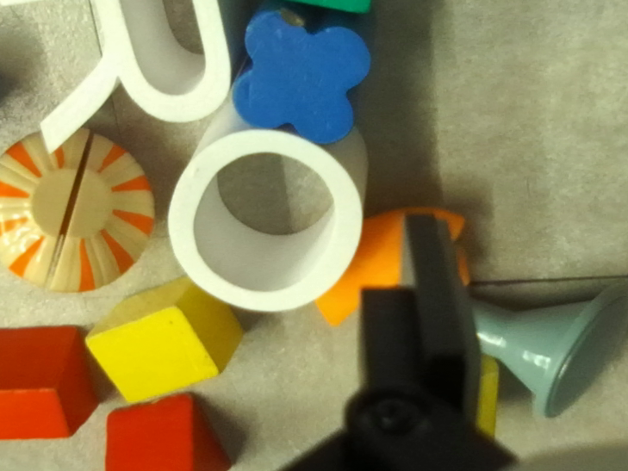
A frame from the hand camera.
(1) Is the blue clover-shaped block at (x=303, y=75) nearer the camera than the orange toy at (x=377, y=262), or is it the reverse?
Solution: the blue clover-shaped block
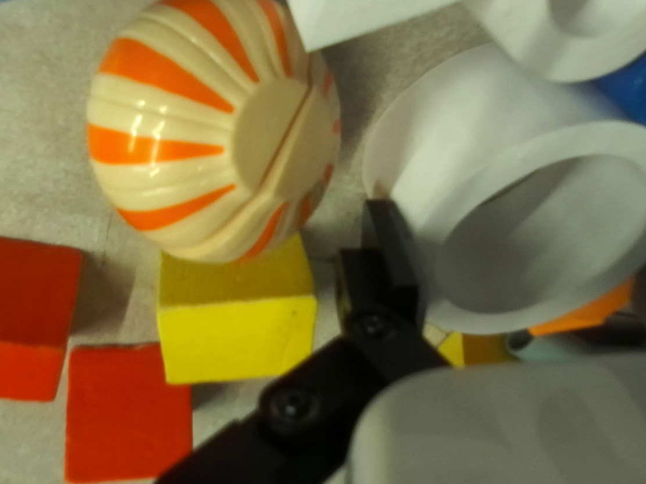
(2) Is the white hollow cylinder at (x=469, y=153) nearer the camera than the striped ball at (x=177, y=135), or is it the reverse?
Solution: the striped ball
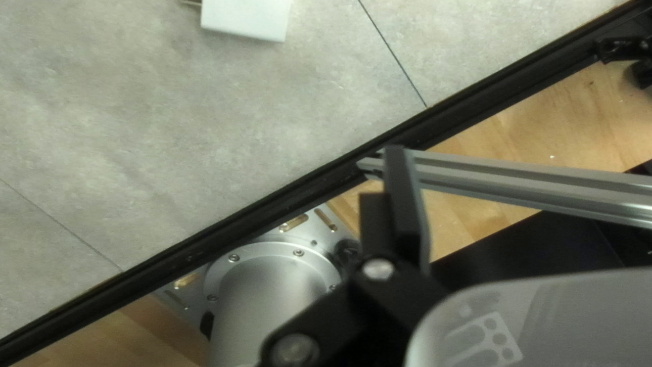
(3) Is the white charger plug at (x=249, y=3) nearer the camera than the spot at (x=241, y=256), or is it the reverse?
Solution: the white charger plug at (x=249, y=3)
